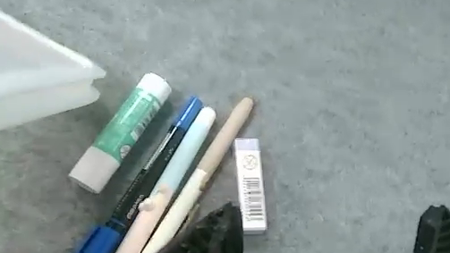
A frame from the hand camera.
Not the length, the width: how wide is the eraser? Something like 1.6 cm.
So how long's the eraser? Around 6.1 cm long.
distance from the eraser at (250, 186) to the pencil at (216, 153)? 3.2 cm or so.
